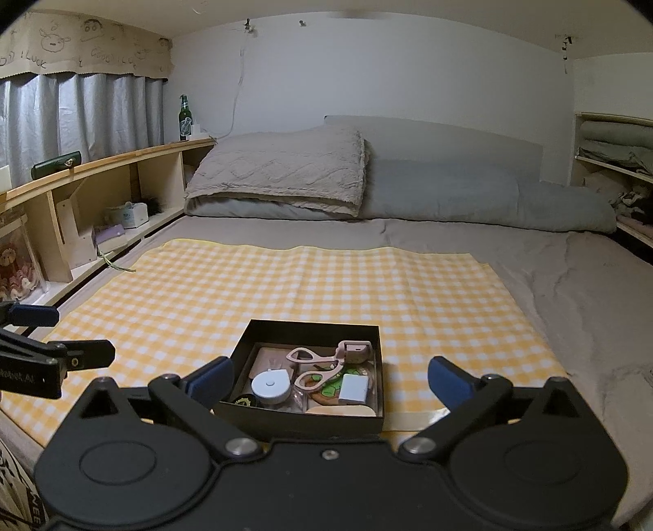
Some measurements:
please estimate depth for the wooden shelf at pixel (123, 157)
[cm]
72.8 cm
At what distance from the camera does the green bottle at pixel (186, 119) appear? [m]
1.253 m
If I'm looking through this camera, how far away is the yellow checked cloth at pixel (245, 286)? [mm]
702 mm
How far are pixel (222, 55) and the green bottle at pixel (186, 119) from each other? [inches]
15.2 in
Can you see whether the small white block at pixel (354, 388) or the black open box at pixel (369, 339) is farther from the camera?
the black open box
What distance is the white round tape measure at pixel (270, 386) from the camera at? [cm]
37.9 cm
